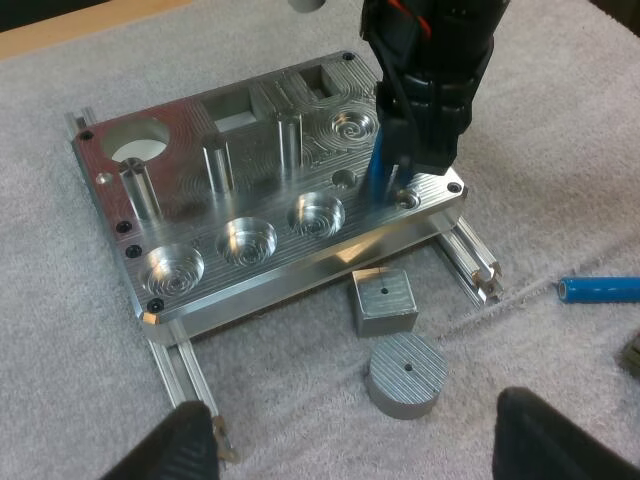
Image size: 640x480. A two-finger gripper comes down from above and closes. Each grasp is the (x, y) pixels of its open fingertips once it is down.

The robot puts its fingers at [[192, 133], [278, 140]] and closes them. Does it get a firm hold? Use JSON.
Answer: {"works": false, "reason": "finger_hits_object"}

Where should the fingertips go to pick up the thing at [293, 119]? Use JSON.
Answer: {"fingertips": [[255, 150], [323, 144]]}

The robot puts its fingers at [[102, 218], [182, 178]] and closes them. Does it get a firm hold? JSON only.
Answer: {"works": true}

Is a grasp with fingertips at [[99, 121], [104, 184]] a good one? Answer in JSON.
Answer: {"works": false, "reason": "misses"}

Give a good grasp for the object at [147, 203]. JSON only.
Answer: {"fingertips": [[113, 205], [171, 188]]}

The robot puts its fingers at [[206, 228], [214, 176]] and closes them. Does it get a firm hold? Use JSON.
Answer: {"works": false, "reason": "finger_hits_object"}

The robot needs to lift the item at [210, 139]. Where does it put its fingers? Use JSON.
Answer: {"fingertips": [[191, 176], [246, 168]]}

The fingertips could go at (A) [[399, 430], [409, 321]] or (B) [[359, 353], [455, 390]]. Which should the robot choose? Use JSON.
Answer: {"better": "B", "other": "blocked"}

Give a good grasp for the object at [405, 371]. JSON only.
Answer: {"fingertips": [[353, 362], [455, 398]]}

